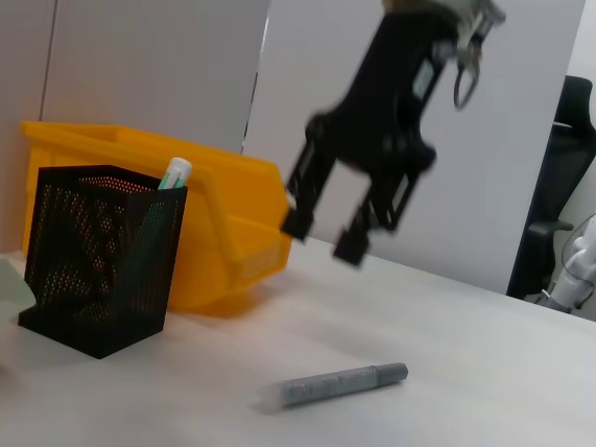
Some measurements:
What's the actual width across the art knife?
0.016 m.

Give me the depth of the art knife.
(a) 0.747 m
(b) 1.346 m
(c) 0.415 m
(c)

